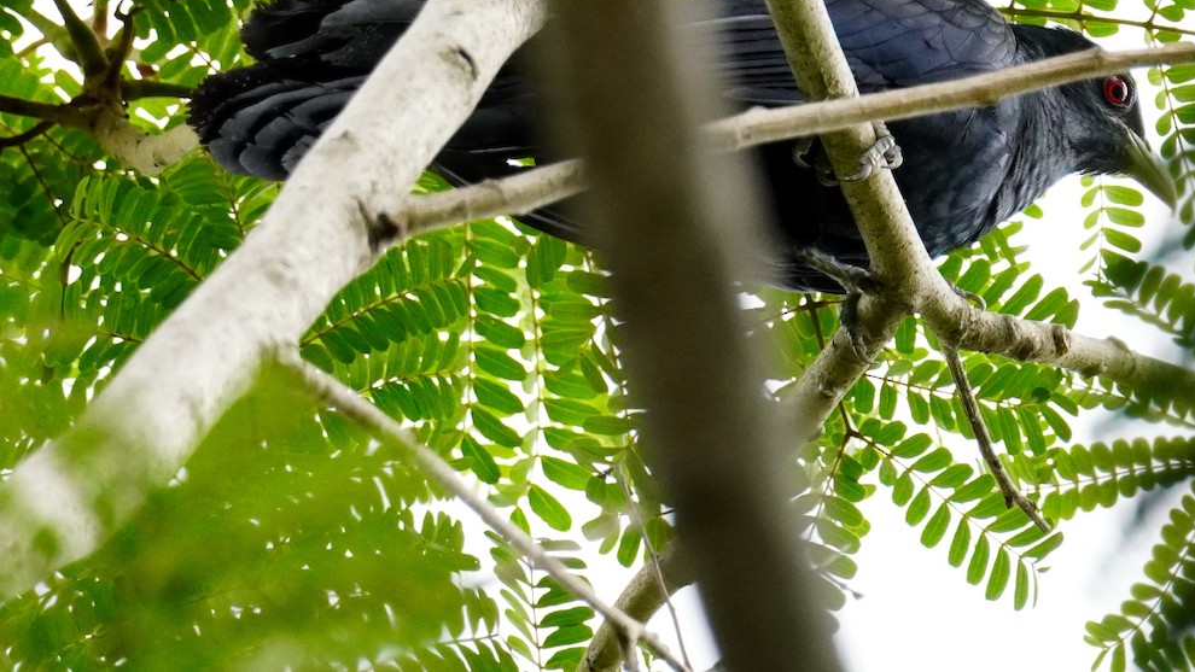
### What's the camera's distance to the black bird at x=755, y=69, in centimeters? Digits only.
81.3

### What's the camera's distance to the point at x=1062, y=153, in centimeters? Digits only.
92.2

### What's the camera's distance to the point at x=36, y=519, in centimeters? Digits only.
40.9

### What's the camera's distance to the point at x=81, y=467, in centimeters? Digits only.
41.6

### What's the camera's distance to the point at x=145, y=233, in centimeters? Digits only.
75.7

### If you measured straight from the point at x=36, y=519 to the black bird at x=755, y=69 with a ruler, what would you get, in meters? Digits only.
0.438

